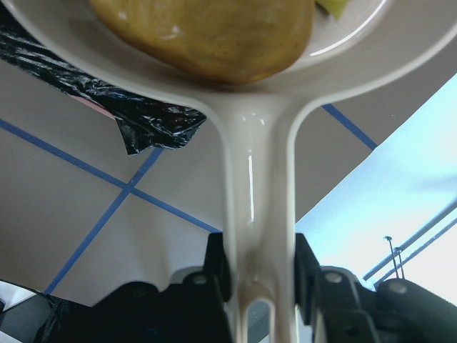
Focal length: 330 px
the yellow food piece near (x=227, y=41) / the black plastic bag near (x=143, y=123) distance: 15 centimetres.
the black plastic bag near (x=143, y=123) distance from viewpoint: 28 centimetres.
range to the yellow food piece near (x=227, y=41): 15 centimetres.
